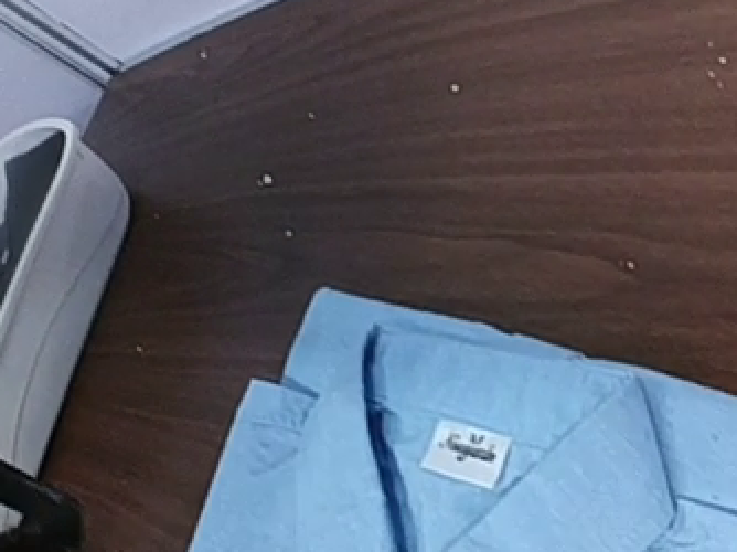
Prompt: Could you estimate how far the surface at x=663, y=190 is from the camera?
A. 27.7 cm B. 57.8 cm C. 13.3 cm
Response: A.

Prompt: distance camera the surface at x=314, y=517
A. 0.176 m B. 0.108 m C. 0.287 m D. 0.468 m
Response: C.

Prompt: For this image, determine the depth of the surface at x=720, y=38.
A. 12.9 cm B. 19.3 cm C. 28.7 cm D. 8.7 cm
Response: C.

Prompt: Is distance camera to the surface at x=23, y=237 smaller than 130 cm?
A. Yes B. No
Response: A.

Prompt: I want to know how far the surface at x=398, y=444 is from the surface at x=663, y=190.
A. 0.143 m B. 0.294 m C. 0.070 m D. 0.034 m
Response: A.

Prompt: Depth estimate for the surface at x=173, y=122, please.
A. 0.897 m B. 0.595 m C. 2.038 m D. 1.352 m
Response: B.

